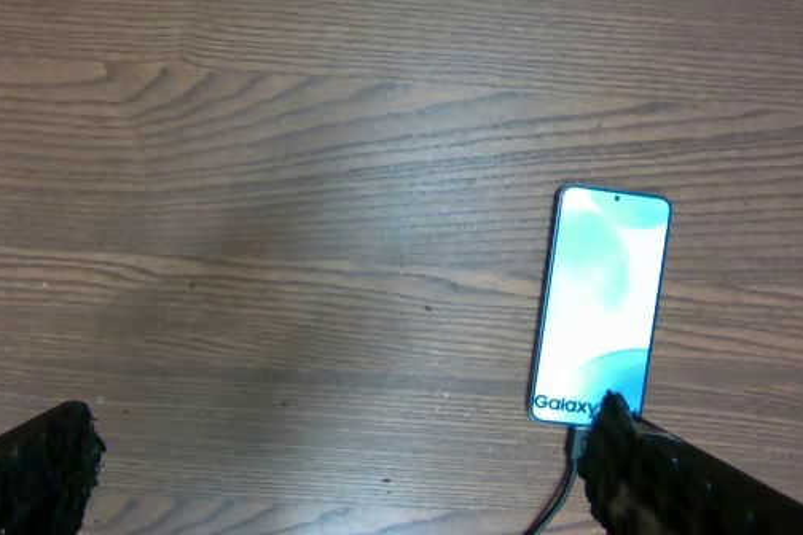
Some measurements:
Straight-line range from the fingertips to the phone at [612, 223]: 30 centimetres.
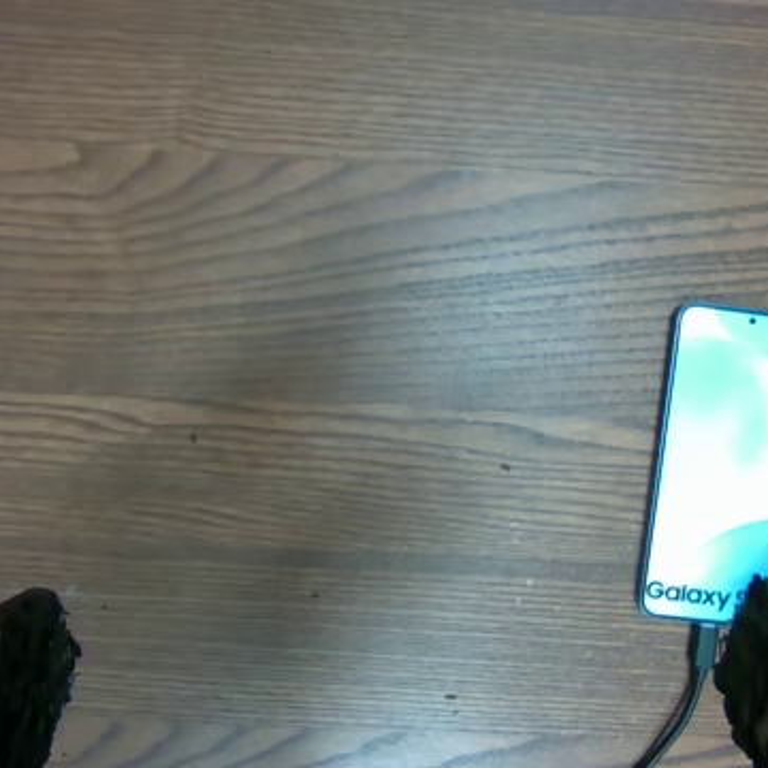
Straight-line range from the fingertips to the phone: 30 centimetres.
